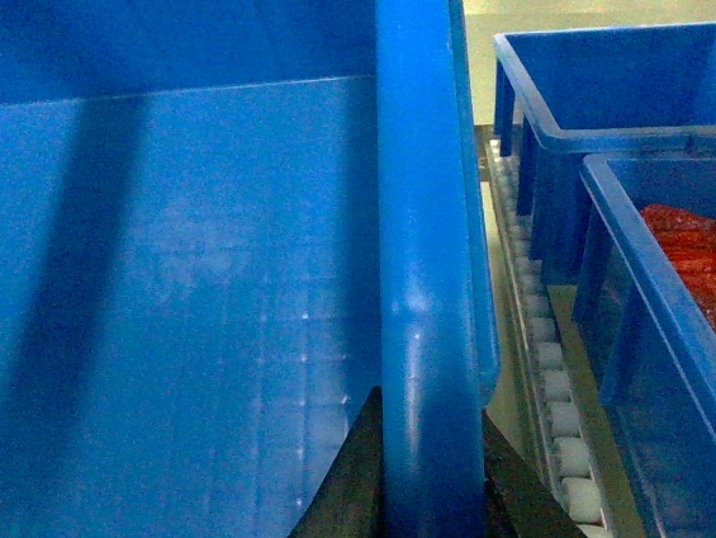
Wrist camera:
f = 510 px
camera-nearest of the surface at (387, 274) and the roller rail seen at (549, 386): the surface at (387, 274)
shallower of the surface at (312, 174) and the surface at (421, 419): the surface at (421, 419)
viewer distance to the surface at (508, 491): 71 millimetres
